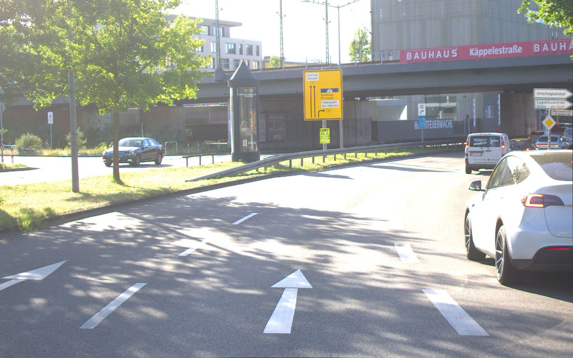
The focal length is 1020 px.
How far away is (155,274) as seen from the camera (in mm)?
13108

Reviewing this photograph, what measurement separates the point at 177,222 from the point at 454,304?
1102 centimetres

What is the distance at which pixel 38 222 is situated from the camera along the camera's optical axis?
59.9 ft

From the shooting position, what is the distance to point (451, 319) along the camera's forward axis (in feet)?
32.1

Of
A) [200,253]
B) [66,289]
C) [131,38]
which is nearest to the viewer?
[66,289]

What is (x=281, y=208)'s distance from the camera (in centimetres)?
2586

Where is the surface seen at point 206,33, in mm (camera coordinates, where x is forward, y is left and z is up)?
(34998, 2685, 4822)

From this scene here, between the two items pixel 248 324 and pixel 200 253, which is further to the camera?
pixel 200 253

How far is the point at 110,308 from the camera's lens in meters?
10.1

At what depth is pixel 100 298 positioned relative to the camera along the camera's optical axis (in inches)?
425

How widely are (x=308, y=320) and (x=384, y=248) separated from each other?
7596 mm

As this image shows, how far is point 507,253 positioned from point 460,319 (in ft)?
10.2

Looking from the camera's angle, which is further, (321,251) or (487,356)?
(321,251)

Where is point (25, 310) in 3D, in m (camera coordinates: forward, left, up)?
(9.94, 2.51, -1.30)

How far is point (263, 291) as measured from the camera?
1159cm

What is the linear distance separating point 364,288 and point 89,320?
3822 mm

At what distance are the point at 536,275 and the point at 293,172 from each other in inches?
1317

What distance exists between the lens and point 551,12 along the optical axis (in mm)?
20283

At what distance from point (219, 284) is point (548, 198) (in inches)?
154

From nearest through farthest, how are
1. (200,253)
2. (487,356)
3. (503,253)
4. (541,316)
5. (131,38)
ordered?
(487,356)
(541,316)
(503,253)
(200,253)
(131,38)

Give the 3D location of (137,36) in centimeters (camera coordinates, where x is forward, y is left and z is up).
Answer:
(3395, 489, 457)

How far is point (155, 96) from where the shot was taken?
3244cm

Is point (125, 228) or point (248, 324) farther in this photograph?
point (125, 228)
